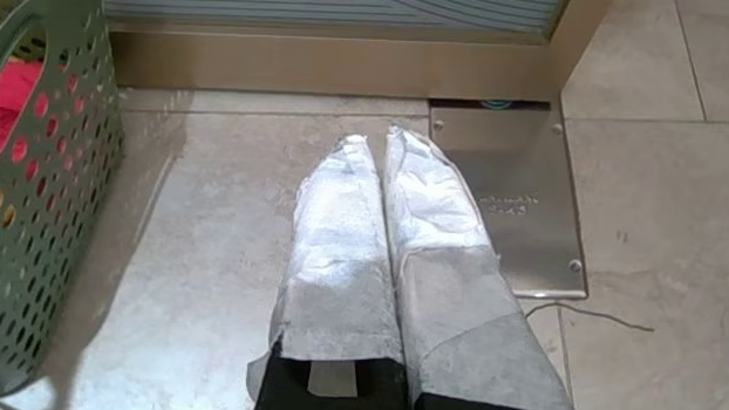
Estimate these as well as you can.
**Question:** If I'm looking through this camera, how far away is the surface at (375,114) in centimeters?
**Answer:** 85.4

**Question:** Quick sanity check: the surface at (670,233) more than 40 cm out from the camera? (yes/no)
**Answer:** yes

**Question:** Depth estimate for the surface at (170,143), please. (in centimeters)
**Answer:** 81.6

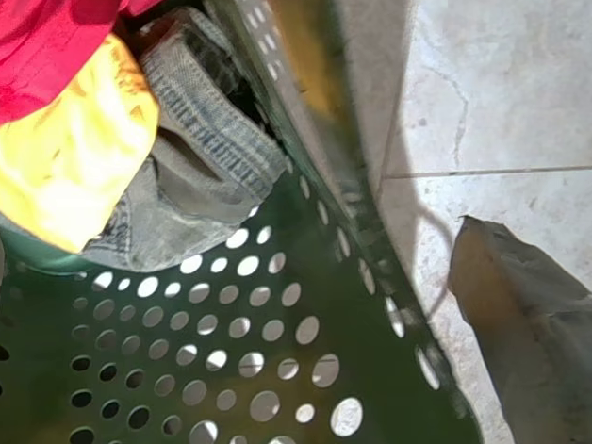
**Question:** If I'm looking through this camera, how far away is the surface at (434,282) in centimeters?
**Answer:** 61.2

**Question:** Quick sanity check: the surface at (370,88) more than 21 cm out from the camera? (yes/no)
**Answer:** yes

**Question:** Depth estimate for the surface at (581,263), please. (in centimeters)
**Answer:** 64.0

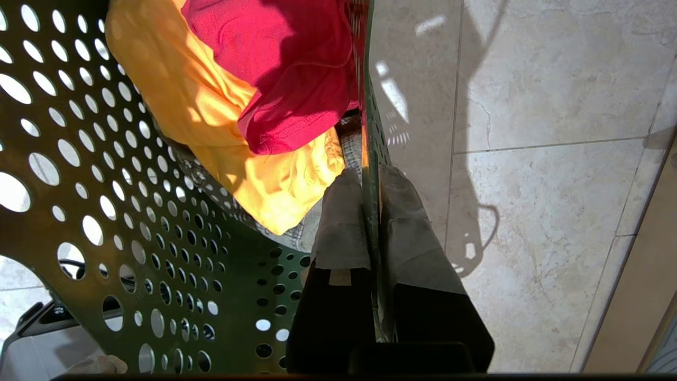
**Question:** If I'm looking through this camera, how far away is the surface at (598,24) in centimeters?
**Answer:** 50.5

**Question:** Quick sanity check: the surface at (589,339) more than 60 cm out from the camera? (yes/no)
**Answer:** yes

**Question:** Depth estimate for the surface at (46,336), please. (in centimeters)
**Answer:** 38.2

